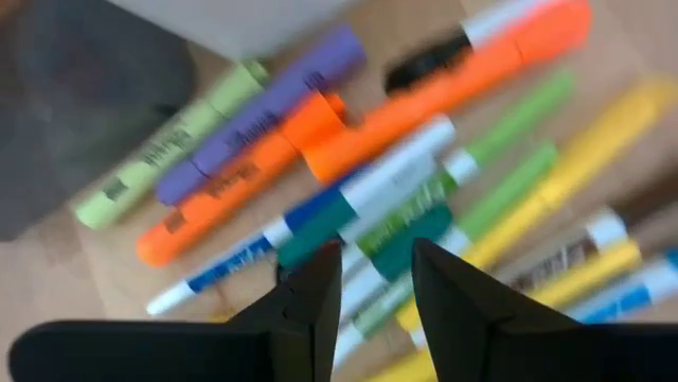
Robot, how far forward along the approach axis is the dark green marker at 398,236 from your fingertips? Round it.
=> 3 cm.
